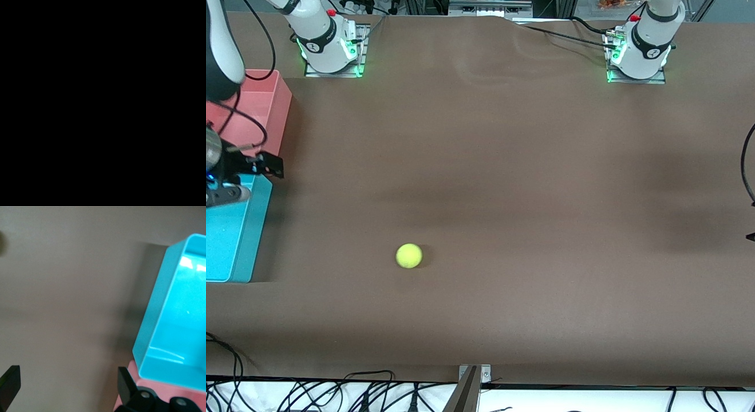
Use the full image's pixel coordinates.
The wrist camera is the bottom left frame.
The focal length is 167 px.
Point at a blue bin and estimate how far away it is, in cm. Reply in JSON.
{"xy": [183, 326], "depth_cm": 45.7}
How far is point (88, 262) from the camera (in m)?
0.419
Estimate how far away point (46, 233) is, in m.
0.404
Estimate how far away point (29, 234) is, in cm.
40.6
